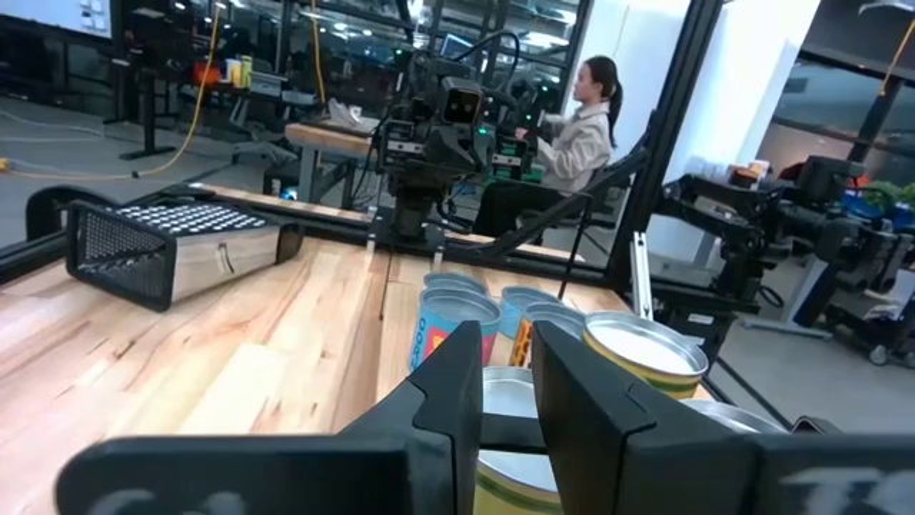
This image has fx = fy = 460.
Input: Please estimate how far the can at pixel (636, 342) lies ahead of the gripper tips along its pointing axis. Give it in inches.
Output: approximately 5.0 inches
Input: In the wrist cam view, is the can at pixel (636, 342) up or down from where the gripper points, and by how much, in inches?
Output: 2.8 inches down
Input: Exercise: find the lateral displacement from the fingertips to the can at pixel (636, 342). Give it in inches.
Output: 3.3 inches to the right
